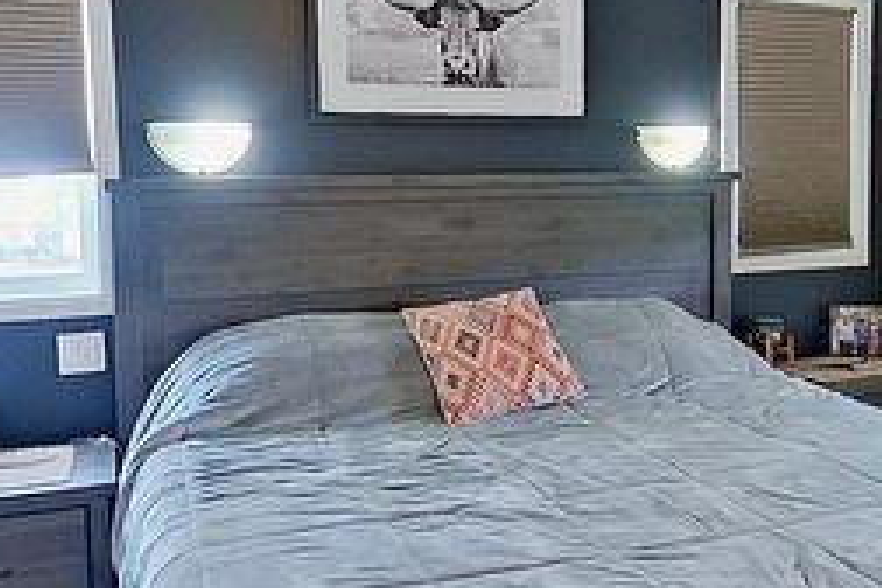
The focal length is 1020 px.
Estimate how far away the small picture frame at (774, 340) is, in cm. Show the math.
Endpoints: (775, 315), (775, 366)
Physical size ≈ 18.7 cm
Size in pixels = 366 − 315 = 51 px
Depth = focal length × physical size / size in pixels = 1020 × 18.7 / 51 = 374.0 cm
